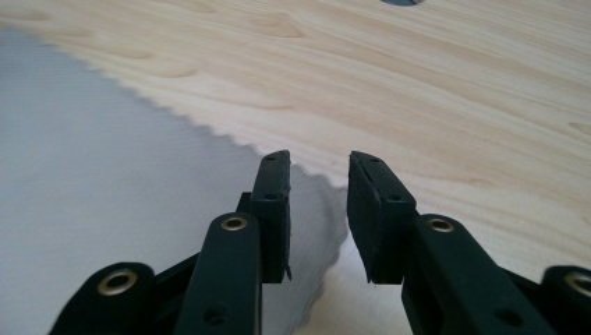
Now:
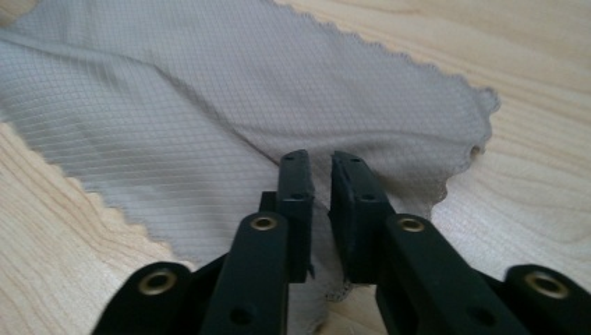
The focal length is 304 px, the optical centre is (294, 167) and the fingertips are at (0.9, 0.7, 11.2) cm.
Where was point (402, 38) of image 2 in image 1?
[275, 133]
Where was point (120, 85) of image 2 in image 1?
out of view
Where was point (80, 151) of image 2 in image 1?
out of view
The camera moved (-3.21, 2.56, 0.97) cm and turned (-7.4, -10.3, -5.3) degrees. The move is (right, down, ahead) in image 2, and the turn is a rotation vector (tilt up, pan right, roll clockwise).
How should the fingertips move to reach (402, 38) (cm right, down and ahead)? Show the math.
Match in image 1: (275, 133)
Lens distortion: small
With the camera's turn undone = (275, 133) rotated by (7.4, 10.3, 5.3) degrees = (335, 93)
Parallax in x = 335 - 402 = -67 px
Pixels from centre = 335 - 294 = 41 px
Depth = (focal length * move right - pixels from centre * move ahead) / parallax = (304 * (-3.21) - 41 * 0.97) / (-67) = (-975.84 - 39.77) / (-67) = -1015.61 / (-67) = 15.2 cm
Right of the camera = (x - centre x) * depth / focal length = (402 - 294) * 15.2 / 304 = 5.4 cm
Down from the camera = (y - centre y) * depth / focal length = (38 - 167) * 15.2 / 304 = -6.5 cm
From the fingertips = (right, down, depth) - fingertips = (5.4, -6.5, 15.2) - (0.9, 0.7, 11.2) = (4.5, -7.2, 4.0) cm
Between the fingers? no
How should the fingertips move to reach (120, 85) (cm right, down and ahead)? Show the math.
Match in image 1: out of view, so can't triangulate
Depth: about 13.8 cm
Right of the camera = (x - centre x) * depth / focal length = (120 - 294) * 13.8 / 304 = -7.9 cm
Down from the camera = (y - centre y) * depth / focal length = (85 - 167) * 13.8 / 304 = -3.7 cm
From the fingertips = (right, down, depth) - fingertips = (-7.9, -3.7, 13.8) - (0.9, 0.7, 11.2) = (-8.8, -4.4, 2.6) cm
Between the fingers? no
